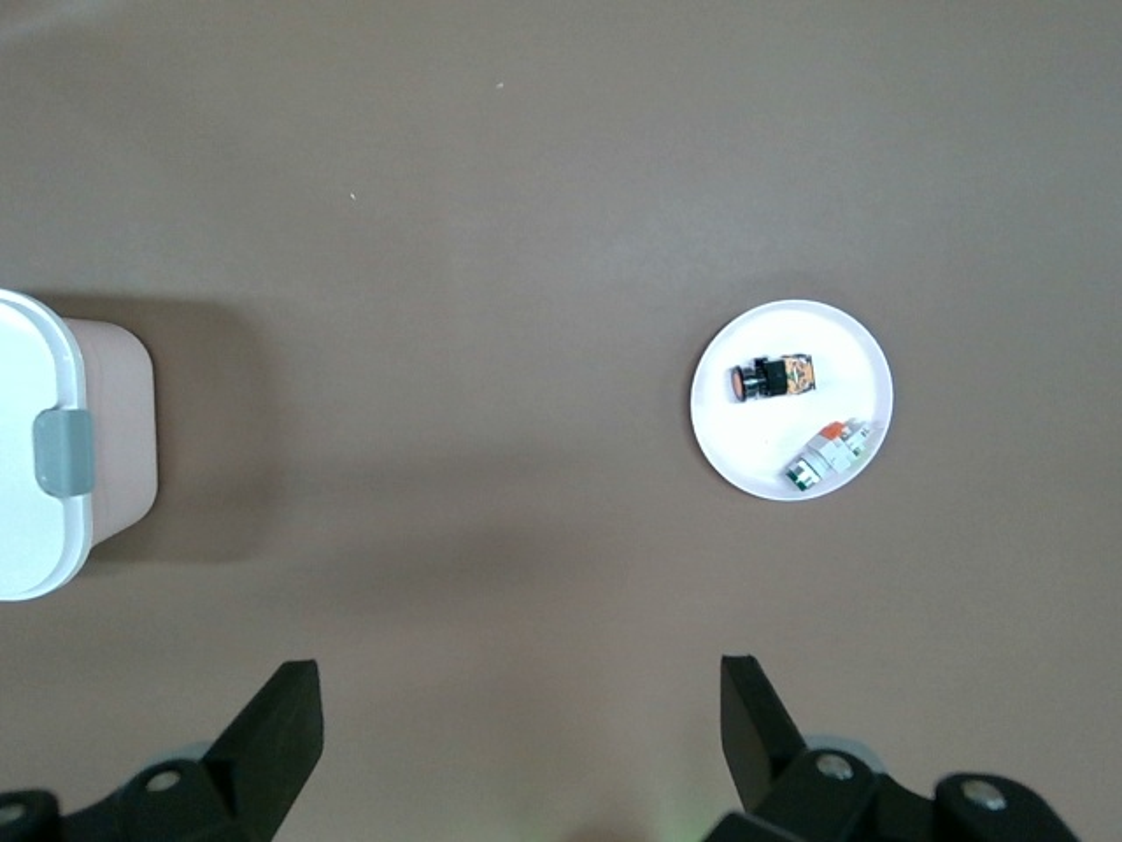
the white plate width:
18.2 cm
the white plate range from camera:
63.9 cm
